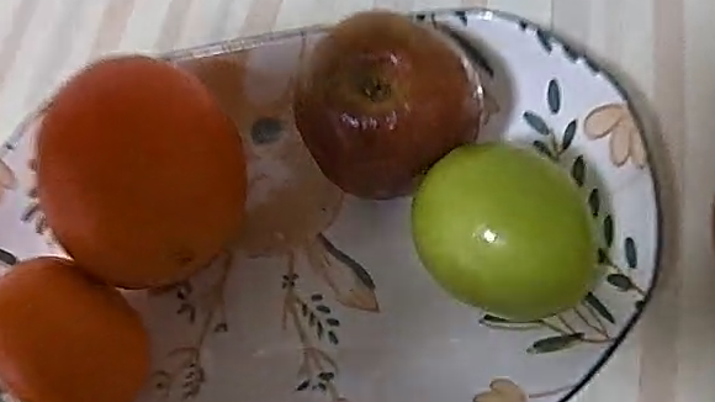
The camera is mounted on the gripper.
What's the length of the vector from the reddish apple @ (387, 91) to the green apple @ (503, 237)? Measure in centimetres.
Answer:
Approximately 6.0 cm
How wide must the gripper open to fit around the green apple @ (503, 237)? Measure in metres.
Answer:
Approximately 0.057 m
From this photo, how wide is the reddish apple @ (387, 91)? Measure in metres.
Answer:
Approximately 0.060 m
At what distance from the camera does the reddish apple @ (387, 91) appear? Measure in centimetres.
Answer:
Approximately 24.0 cm
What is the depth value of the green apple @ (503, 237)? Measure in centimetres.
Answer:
Approximately 22.5 cm
